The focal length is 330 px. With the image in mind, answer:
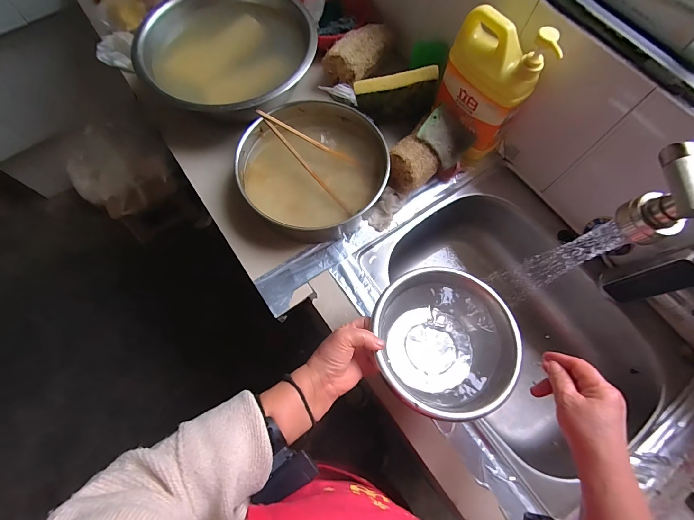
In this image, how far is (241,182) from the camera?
0.584m

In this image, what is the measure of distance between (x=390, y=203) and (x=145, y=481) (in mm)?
511

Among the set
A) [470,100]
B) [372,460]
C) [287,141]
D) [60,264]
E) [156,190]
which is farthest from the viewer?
[60,264]

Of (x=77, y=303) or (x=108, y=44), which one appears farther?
(x=77, y=303)

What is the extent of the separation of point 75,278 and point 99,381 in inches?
20.93

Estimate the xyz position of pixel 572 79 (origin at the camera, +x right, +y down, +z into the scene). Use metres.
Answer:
(0.432, -0.346, 0.634)

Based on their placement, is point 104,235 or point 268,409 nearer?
point 268,409

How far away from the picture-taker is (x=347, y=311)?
56.4 centimetres

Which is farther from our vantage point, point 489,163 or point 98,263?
point 98,263

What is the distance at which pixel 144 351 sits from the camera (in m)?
1.420

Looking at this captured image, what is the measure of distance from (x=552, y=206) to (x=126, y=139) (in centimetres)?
143.8

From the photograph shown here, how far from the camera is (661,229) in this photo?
31.7 centimetres

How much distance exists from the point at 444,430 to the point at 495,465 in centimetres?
8.4

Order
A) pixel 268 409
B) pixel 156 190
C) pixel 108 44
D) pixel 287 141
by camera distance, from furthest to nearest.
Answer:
pixel 156 190
pixel 108 44
pixel 287 141
pixel 268 409

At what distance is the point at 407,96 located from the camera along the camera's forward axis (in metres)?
0.615

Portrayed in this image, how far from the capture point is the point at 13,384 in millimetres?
1204

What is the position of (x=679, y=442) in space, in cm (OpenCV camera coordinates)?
(50.0, 27.5, 49.8)

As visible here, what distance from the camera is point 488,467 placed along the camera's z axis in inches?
19.08

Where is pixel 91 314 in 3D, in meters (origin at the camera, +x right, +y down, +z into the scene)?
(-1.094, 0.232, 1.414)

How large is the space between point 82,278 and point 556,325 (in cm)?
187.6

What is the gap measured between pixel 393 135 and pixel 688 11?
42.5 cm

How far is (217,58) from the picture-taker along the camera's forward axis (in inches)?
28.17

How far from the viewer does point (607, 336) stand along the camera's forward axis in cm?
62.8
